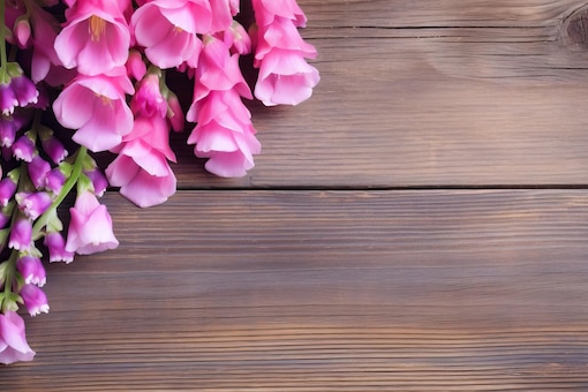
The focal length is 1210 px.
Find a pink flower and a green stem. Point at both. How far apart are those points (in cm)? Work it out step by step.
Pink flower: at (221, 113), depth ≈ 49.2 cm
Green stem: at (62, 190), depth ≈ 49.1 cm
Gap in the image plane ≈ 7.2 cm
Depth gap = 49.2 − 49.1 = 0.1 cm
Total distance = √(gap in the image plane² + depth gap²) = √(7.2² + 0.1²) = 7.2 cm
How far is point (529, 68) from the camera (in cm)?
53.2
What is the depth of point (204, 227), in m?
0.523
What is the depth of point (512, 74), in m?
0.532
